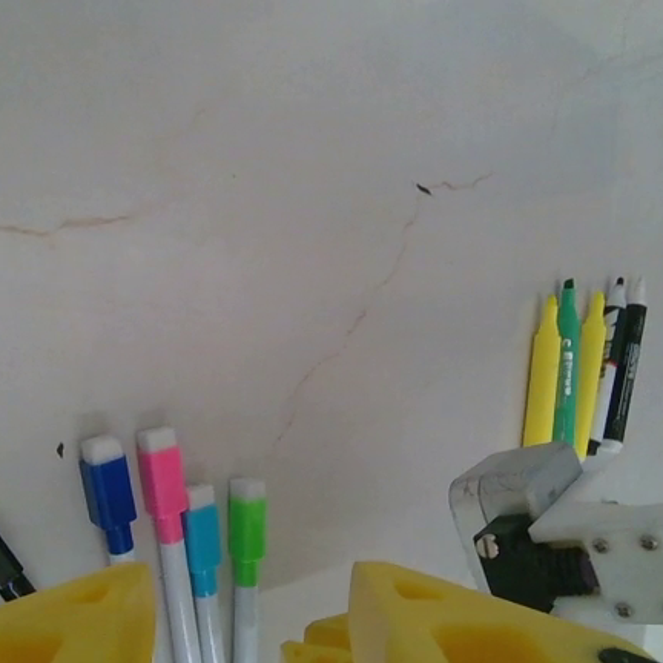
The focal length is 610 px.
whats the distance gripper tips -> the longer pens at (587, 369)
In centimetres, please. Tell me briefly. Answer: My estimate: 38.0 cm.
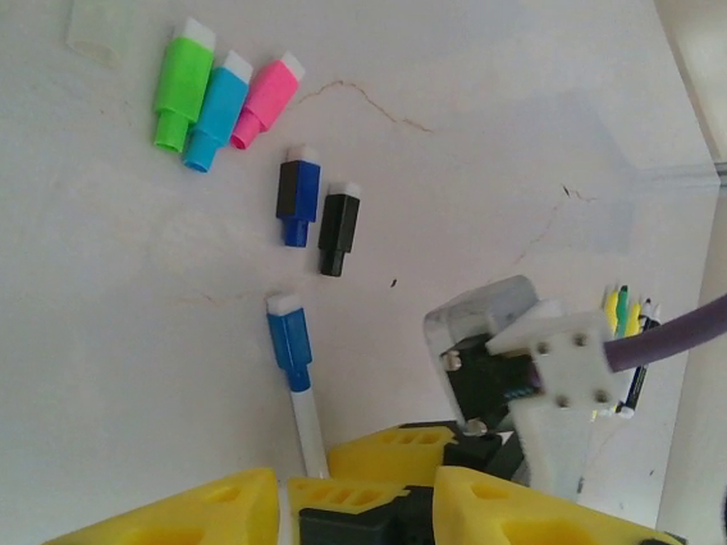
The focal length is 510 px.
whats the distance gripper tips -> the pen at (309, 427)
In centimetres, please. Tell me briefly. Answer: My estimate: 13.2 cm.
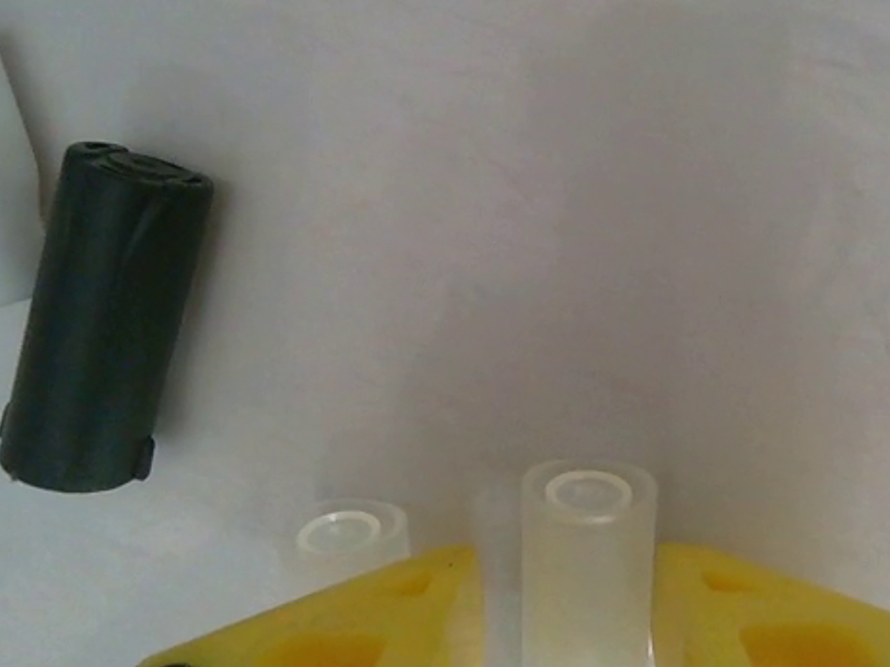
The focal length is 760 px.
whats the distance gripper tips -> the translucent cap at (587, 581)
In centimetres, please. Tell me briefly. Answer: My estimate: 0.5 cm.
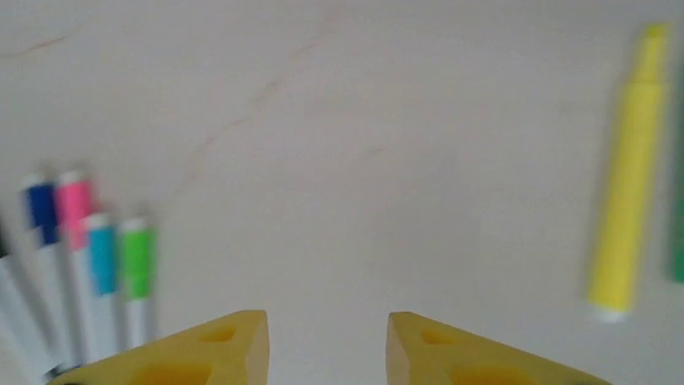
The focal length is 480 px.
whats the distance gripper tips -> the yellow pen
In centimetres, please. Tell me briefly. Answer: My estimate: 15.9 cm.
